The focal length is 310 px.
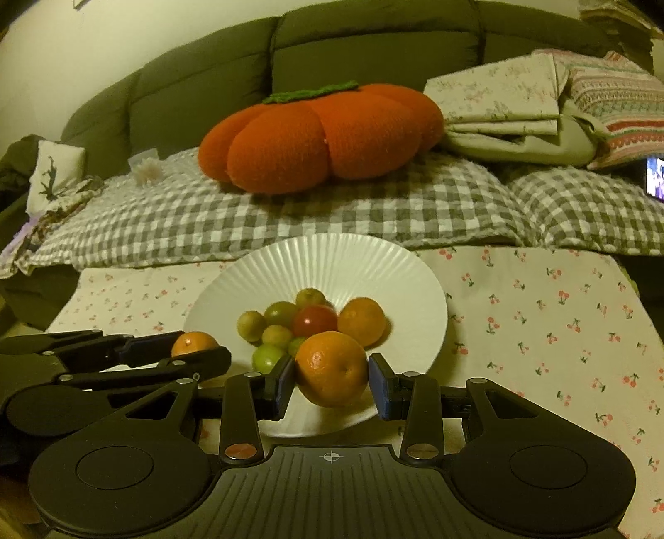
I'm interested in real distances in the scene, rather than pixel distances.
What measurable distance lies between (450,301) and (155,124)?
3.489 feet

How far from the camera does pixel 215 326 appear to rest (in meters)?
0.25

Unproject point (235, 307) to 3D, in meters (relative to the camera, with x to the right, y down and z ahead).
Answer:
(-0.089, 0.020, 0.273)

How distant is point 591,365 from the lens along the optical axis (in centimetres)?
18.0

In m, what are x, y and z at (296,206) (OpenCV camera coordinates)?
(-0.044, -0.097, 0.369)

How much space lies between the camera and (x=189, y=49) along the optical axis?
2.416ft

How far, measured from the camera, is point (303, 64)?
69.1cm

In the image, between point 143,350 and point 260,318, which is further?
point 260,318

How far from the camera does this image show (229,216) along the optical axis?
1.241 feet

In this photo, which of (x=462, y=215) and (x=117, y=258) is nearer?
(x=462, y=215)

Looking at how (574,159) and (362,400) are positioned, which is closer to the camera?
(362,400)

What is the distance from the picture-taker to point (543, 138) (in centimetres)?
35.0

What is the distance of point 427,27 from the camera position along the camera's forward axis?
556 mm

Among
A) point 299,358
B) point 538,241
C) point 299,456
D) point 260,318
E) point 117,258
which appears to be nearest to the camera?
point 299,456

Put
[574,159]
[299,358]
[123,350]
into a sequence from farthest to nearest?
[574,159]
[123,350]
[299,358]

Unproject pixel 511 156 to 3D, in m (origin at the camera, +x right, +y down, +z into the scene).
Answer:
(0.280, -0.203, 0.397)

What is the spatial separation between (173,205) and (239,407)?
1.423 ft

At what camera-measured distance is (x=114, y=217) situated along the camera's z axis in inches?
17.47

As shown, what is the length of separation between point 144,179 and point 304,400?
0.61 m

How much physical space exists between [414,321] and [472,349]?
0.184 feet

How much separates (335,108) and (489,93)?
1.024 ft

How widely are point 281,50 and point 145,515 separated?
984 mm

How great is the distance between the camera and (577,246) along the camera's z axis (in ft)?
0.88
